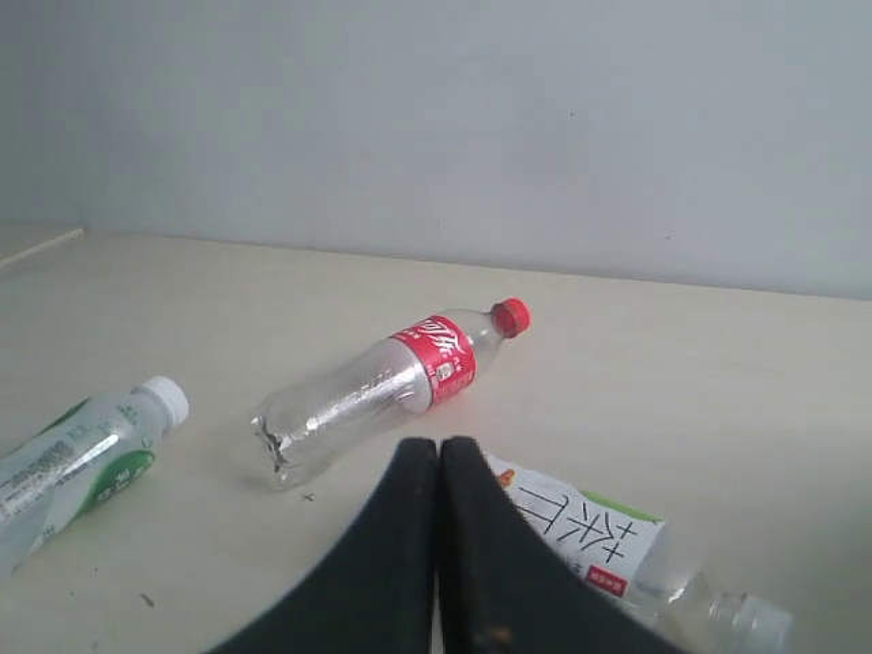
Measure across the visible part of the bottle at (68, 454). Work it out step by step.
True span ≈ 5.9 cm
Endpoints: (47, 427), (103, 501)
Span in pixels = √((103 - 47)² + (501 - 427)²) = 93 px
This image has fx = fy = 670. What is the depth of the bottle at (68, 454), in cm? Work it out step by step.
Distance from the camera = focal length × true span / span in pixels = 670 × 5.9 / 93 = 42.5 cm
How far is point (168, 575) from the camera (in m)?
0.397
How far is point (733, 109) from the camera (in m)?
0.579
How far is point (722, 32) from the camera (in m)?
0.555
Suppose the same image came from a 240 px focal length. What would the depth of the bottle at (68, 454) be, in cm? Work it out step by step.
Distance from the camera = focal length × true span / span in pixels = 240 × 5.9 / 93 = 15.2 cm
